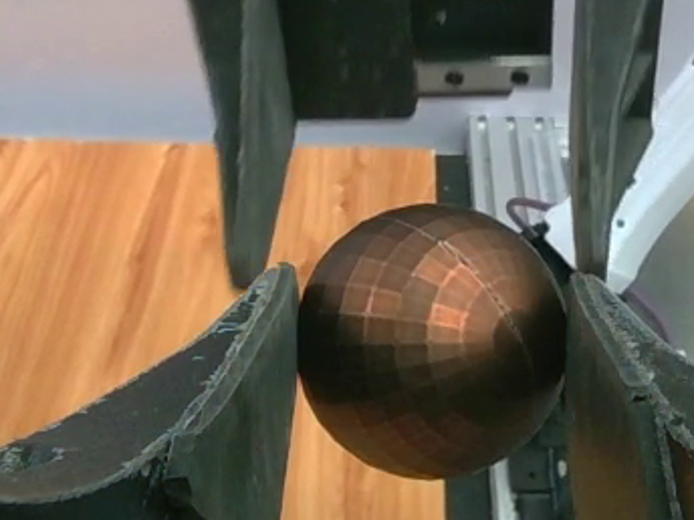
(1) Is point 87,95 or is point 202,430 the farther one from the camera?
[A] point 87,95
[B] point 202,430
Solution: A
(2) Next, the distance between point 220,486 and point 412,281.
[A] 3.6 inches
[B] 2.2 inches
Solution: B
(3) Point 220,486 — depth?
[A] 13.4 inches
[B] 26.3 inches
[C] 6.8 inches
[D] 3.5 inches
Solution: D
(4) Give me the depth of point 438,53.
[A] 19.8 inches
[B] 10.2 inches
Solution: B
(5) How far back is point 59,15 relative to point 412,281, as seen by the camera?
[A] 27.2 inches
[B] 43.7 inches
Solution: A
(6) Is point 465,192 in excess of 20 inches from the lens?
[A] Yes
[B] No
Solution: A
